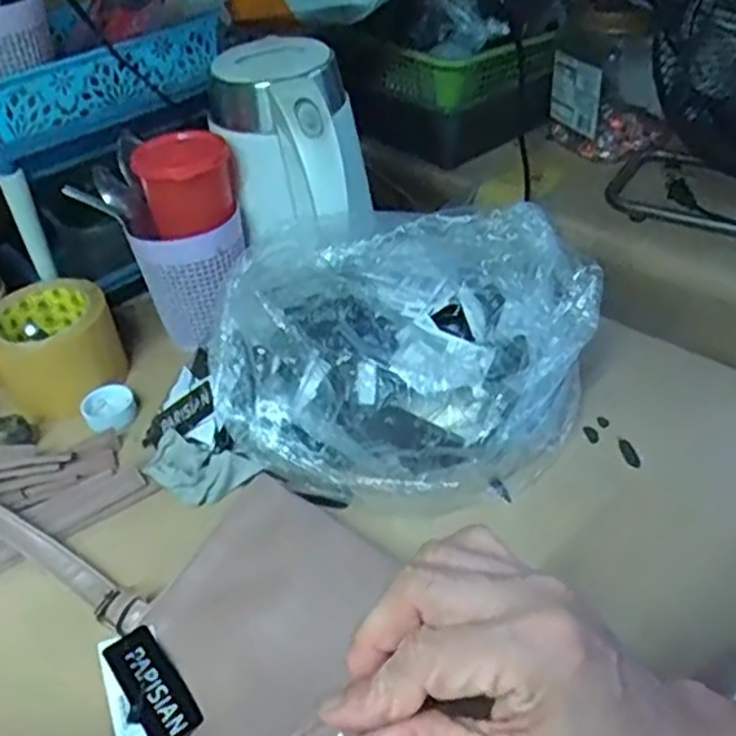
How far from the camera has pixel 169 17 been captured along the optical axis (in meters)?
0.66

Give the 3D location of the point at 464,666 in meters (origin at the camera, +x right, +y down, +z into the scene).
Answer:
(0.030, 0.094, 0.244)

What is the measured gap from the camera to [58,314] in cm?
68.9

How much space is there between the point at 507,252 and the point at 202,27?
0.37m

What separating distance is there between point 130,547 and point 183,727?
14.6 cm

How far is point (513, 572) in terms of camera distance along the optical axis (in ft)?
0.93

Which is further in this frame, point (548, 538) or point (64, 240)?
point (64, 240)

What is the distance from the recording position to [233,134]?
0.65 metres

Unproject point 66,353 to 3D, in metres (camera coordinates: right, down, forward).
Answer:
(-0.251, -0.012, 0.647)

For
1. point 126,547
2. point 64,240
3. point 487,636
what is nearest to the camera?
point 487,636

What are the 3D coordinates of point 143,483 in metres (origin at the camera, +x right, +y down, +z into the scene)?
(-0.163, 0.084, 0.563)

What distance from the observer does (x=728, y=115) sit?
0.85 meters

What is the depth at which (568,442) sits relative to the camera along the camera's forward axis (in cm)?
56.3

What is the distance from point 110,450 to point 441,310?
282mm

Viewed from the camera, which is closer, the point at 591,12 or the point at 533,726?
the point at 533,726

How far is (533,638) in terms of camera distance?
23.9 centimetres

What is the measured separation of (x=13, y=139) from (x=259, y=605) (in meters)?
0.45

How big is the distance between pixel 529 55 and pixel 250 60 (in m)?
0.45

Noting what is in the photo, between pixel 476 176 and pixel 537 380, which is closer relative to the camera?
pixel 537 380

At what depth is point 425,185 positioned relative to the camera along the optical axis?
3.343 feet

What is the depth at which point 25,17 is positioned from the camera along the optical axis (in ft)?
2.19

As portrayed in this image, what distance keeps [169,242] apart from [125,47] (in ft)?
0.62

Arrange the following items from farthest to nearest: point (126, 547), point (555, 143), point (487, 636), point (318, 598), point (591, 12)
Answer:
1. point (555, 143)
2. point (591, 12)
3. point (126, 547)
4. point (318, 598)
5. point (487, 636)
